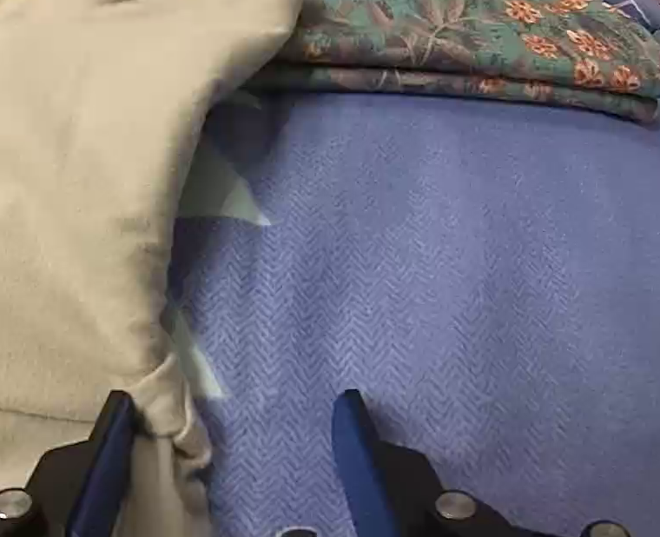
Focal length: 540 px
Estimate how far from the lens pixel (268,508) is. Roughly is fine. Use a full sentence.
As far as I can tell, pixel (268,508) is 105 mm from the camera.

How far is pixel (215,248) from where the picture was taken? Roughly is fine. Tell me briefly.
The depth of pixel (215,248) is 142 mm.

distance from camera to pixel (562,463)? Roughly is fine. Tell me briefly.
Pixel (562,463) lies at roughly 115 mm from the camera.

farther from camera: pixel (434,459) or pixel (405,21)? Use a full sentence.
Comparing pixel (405,21) and pixel (434,459), the more distant object is pixel (405,21).

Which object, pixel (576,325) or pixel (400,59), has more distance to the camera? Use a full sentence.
Of pixel (576,325) and pixel (400,59), the more remote from the camera is pixel (400,59).

